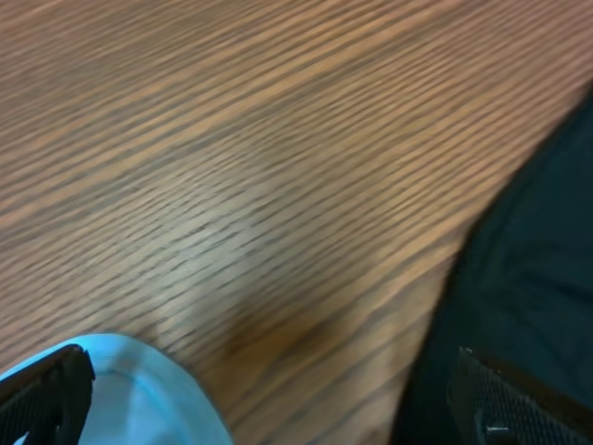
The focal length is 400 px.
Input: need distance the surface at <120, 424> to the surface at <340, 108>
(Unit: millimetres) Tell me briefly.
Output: The distance separating the surface at <120, 424> and the surface at <340, 108> is roughly 147 millimetres.
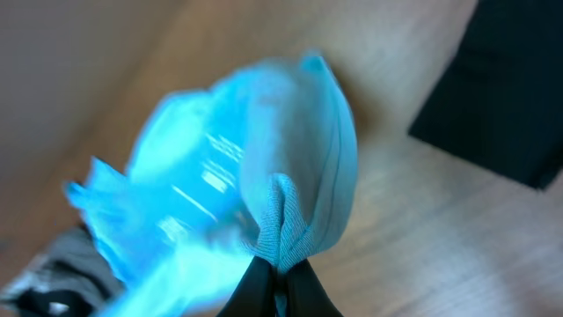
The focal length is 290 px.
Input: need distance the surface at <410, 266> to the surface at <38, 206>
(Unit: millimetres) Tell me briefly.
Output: The distance separating the surface at <410, 266> and the surface at <38, 206> is roughly 855 millimetres.
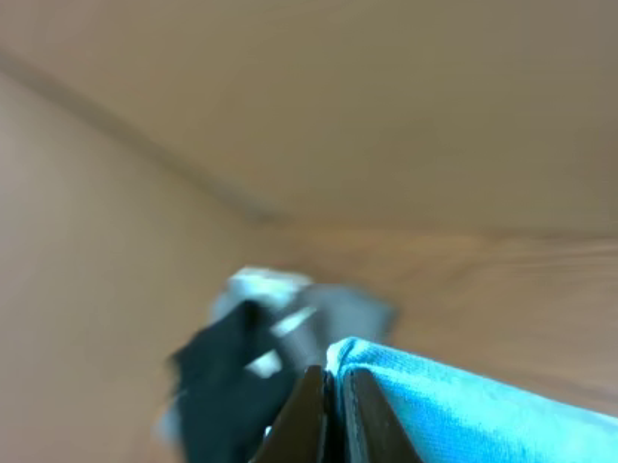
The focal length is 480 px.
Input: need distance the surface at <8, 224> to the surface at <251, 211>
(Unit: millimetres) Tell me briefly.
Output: The distance separating the surface at <8, 224> and the surface at <251, 211> is roughly 398 millimetres.
